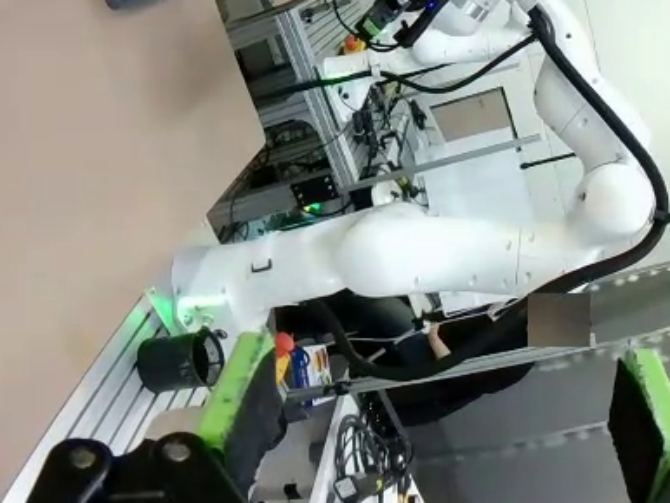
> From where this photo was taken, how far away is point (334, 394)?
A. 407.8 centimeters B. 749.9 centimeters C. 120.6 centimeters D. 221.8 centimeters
C
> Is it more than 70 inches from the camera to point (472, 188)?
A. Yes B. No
A
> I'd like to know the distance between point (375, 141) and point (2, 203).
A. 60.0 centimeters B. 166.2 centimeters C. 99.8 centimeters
B
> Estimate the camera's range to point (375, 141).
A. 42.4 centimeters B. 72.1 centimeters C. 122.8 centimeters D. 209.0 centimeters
D
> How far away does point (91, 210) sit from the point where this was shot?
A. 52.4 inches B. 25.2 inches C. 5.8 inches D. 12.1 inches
B
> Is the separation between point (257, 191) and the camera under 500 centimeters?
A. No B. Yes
B
